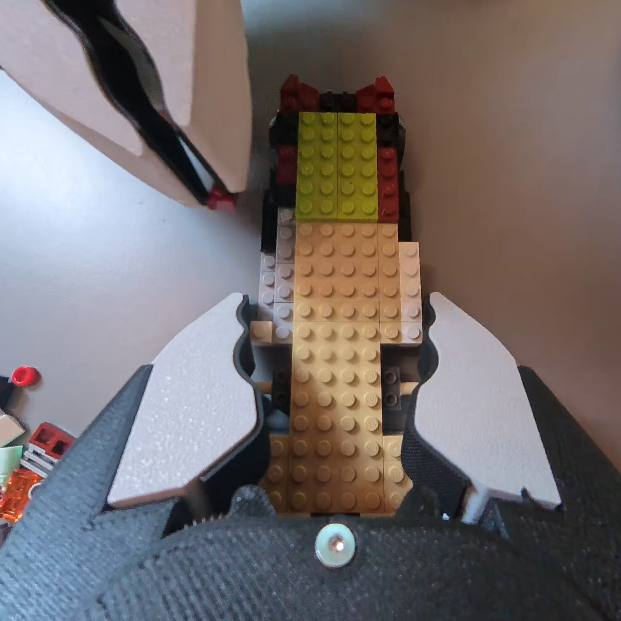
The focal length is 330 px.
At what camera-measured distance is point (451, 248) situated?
147 mm

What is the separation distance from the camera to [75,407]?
0.467 feet

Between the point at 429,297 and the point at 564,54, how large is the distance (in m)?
0.166

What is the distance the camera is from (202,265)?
15.4 centimetres

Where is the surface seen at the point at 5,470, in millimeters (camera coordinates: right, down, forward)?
(-113, 60, 132)

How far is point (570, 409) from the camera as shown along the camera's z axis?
0.126 meters

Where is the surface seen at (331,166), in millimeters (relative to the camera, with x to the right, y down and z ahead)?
(9, -57, 134)

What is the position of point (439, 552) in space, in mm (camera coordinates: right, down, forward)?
(19, 36, 47)

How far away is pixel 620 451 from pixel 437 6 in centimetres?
23.6

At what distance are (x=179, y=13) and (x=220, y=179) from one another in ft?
0.115

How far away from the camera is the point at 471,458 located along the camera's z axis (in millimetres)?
63

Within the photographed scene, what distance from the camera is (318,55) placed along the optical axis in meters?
0.177

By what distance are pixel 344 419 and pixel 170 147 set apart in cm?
9.9

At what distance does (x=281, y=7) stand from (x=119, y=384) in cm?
21.0

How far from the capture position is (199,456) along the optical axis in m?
0.068

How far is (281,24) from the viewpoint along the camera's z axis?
0.604 feet

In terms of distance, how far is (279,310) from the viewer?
127 millimetres
